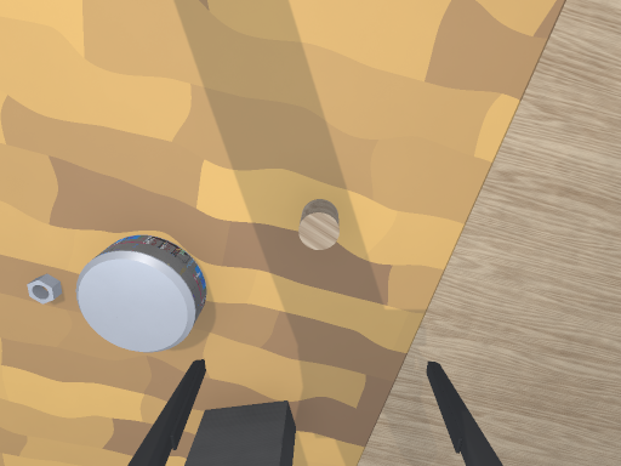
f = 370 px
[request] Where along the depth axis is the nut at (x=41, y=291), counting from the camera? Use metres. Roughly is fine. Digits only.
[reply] 0.30
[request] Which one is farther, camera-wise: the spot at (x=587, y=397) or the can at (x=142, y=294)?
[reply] spot at (x=587, y=397)
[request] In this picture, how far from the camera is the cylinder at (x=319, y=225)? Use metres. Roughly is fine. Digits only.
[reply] 0.24
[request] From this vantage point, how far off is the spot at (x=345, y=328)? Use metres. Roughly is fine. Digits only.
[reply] 0.30
